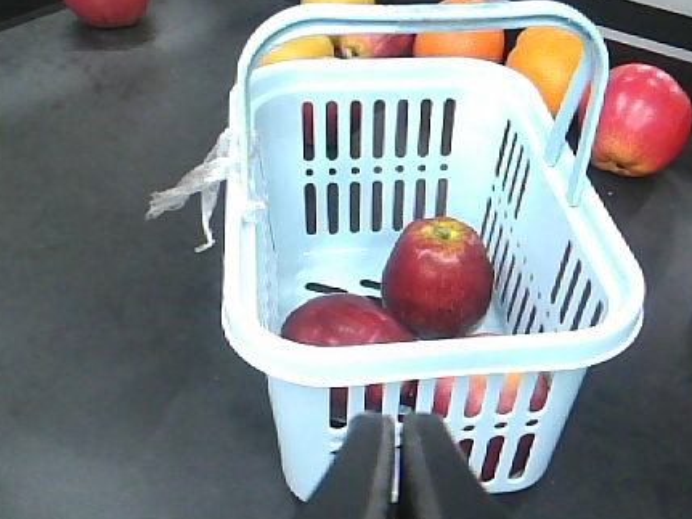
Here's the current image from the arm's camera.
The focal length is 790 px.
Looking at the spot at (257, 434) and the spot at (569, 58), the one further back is the spot at (569, 58).
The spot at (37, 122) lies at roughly 76.1 centimeters from the camera.
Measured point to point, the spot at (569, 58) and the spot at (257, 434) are 44.9 centimeters apart.
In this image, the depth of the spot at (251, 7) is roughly 98.7 centimeters.
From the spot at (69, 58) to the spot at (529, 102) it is 54.9 centimeters.
